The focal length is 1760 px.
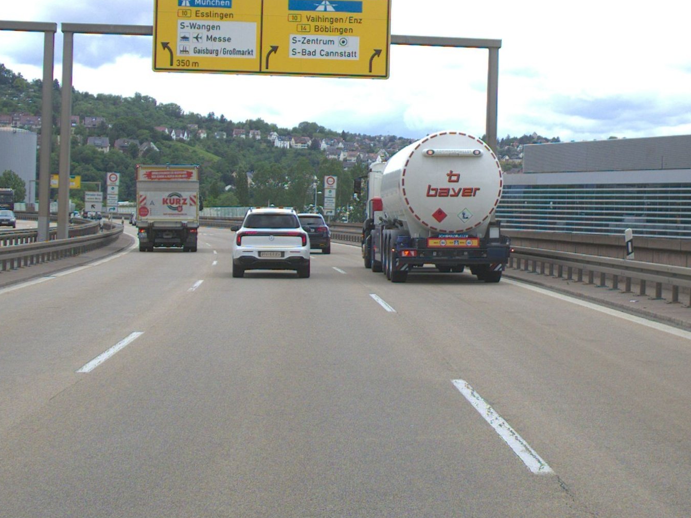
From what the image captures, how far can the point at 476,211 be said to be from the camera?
38.1 metres

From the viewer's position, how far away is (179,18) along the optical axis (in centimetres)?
5929

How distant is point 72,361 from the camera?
18.3 meters

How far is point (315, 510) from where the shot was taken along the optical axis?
9.30 meters

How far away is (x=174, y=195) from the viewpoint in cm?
7070

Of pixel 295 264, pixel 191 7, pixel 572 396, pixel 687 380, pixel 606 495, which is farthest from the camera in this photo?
pixel 191 7

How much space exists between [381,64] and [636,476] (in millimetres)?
49728

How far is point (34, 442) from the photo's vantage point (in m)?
11.9

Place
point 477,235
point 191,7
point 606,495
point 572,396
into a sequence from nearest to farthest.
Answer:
point 606,495 < point 572,396 < point 477,235 < point 191,7

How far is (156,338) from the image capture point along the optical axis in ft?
71.1

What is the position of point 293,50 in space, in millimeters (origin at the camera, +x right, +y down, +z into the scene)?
(-1763, -7003, 59558)

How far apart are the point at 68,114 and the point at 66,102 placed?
43 cm

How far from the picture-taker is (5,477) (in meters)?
10.4

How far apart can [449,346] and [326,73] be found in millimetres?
39495

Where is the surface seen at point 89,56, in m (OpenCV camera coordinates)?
(-8.65, -6.79, 59.43)

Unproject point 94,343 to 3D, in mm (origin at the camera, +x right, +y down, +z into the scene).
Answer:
(-2956, 995, 20759)

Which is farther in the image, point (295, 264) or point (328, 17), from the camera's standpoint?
point (328, 17)

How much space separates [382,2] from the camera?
59.6 metres

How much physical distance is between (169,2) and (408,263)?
2439cm

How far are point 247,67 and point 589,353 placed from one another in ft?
134

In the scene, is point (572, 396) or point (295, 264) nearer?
point (572, 396)

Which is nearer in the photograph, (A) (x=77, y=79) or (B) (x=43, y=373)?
(B) (x=43, y=373)

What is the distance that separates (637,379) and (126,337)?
727 centimetres
